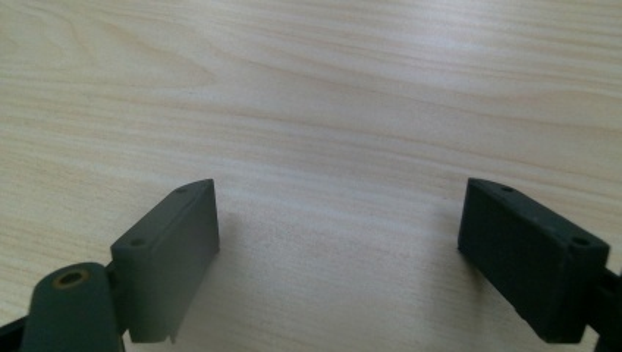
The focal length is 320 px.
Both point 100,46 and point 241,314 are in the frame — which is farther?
point 100,46

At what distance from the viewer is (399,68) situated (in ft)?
0.467

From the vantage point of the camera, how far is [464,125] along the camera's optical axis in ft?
0.423

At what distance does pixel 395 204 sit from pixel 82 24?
0.170 metres

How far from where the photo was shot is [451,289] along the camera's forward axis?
0.333 feet

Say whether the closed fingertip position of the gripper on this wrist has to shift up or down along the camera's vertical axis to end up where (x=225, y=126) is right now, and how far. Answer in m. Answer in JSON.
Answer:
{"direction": "up", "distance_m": 0.026}

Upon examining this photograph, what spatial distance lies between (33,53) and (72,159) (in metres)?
0.066

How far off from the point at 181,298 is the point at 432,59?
0.138 meters

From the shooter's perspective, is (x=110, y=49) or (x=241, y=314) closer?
(x=241, y=314)

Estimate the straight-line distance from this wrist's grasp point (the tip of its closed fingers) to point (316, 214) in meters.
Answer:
0.010

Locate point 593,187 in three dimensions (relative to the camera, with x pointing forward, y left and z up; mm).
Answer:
(117, -104, -4)

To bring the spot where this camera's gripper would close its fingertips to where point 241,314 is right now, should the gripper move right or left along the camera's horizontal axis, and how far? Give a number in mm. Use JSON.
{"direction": "left", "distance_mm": 30}

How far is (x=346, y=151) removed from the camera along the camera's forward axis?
0.124m

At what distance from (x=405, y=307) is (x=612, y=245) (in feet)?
0.248

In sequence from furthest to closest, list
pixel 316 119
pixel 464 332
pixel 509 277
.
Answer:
pixel 316 119 > pixel 464 332 > pixel 509 277

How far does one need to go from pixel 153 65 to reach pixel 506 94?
15.6cm

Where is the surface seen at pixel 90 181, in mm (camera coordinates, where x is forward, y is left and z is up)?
(119, 83, -2)

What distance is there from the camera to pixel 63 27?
154mm

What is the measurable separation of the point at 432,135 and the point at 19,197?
15.7 cm

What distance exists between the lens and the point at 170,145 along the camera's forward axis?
0.410 feet

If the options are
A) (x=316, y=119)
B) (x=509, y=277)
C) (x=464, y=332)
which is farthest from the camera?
(x=316, y=119)

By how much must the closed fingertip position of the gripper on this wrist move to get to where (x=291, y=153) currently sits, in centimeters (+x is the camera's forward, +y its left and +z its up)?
(1.1, 1.6, 1.5)

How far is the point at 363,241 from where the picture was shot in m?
0.108

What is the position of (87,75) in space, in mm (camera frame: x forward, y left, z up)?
(141, 99, 45)

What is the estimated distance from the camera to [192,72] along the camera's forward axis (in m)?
0.142

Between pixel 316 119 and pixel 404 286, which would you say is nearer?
pixel 404 286

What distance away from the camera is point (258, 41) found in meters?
0.150
